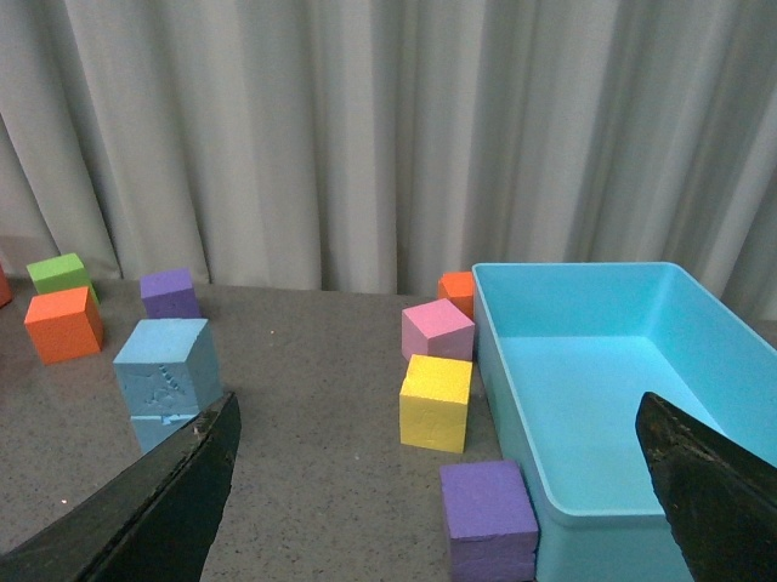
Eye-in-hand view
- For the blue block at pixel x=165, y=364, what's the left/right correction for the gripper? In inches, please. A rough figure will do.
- 7 inches to the left, approximately.
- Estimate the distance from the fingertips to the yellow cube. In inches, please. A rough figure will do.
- Approximately 13 inches.
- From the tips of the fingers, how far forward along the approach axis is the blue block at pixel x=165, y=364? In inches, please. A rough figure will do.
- Roughly 9 inches.
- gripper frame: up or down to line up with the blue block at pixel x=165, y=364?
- Move down.
